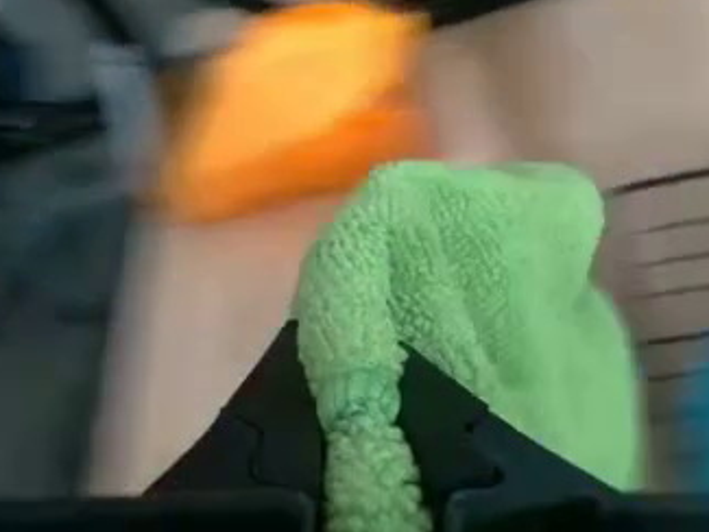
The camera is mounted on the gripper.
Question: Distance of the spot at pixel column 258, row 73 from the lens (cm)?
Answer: 61.3 centimetres.

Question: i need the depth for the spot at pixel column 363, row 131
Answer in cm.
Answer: 60.5 centimetres.

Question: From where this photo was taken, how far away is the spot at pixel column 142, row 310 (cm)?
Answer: 63.0 centimetres.

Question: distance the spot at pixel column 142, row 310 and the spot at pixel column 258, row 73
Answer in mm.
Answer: 238 millimetres.

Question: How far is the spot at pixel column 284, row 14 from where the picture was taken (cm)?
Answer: 65.3 centimetres.

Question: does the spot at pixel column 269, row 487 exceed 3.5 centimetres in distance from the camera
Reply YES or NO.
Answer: YES.

